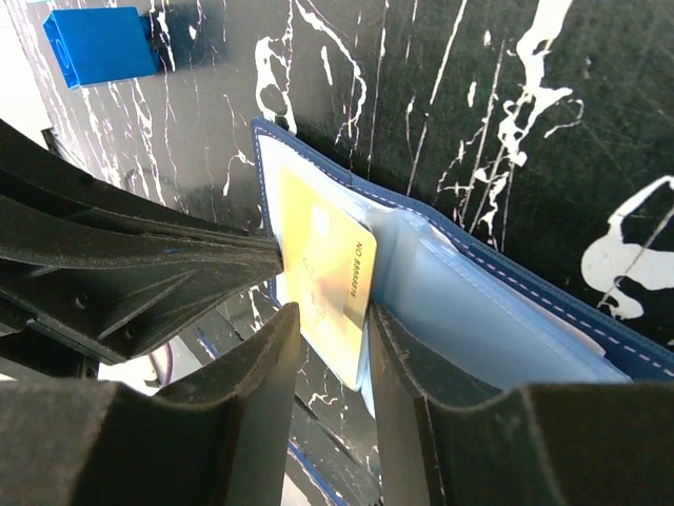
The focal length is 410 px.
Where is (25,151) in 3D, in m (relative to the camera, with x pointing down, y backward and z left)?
(-0.037, -0.142, 0.108)

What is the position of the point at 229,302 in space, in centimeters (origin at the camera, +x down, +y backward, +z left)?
(3.2, -29.2, 7.7)

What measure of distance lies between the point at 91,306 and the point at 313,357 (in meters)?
0.109

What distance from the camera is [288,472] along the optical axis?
13.90 inches

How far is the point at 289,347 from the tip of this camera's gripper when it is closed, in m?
0.037

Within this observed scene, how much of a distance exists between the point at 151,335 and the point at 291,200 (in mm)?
91

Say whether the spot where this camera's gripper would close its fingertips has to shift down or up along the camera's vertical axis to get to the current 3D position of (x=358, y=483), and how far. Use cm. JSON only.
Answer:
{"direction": "down", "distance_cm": 12.0}

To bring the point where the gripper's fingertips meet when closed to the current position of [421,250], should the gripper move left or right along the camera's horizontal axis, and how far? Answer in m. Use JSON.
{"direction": "right", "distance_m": 0.025}

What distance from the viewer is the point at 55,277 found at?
148 millimetres

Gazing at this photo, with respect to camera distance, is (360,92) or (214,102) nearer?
(360,92)

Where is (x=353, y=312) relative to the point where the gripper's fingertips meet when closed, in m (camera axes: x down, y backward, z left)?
(0.001, -0.003, -0.007)

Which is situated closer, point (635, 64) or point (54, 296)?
point (635, 64)

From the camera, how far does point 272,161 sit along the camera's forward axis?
0.524 feet

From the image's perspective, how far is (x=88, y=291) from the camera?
0.529 feet

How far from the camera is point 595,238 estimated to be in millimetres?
89

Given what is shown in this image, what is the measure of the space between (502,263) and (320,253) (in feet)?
0.225

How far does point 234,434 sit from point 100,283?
13.2 centimetres

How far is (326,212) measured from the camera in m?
0.142

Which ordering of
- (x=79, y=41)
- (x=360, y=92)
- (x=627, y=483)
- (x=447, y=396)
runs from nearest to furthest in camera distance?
(x=627, y=483) → (x=447, y=396) → (x=360, y=92) → (x=79, y=41)

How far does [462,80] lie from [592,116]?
3.0 centimetres

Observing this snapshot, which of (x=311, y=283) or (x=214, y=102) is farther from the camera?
(x=214, y=102)

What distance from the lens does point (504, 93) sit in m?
0.091

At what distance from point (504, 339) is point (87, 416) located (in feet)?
0.318

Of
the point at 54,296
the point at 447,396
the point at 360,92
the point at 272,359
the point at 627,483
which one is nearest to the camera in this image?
the point at 627,483

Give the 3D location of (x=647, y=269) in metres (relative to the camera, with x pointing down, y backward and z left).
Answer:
(0.002, -0.083, -0.063)

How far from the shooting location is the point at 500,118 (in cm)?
9.4

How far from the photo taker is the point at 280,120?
0.521ft
